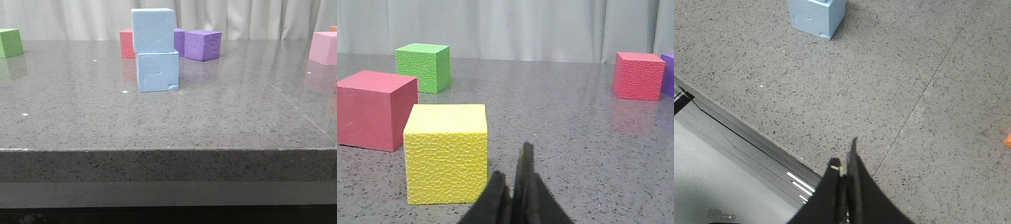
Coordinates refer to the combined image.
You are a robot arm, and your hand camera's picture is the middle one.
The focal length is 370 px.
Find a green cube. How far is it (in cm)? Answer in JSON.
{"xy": [422, 68], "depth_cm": 53.0}
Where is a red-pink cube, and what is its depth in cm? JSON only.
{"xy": [373, 110], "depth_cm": 34.9}
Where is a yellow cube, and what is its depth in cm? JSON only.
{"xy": [446, 152], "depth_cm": 27.0}
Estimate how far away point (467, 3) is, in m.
0.742
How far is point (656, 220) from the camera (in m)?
0.279
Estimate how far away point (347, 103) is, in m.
0.352
